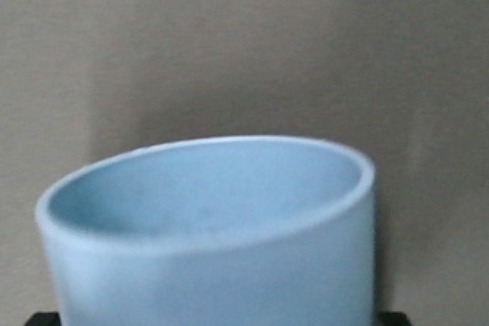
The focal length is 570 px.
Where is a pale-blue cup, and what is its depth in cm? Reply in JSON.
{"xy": [210, 259], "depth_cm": 11.0}
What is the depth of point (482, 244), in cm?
18.2
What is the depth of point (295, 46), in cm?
17.5
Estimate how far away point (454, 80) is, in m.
0.176
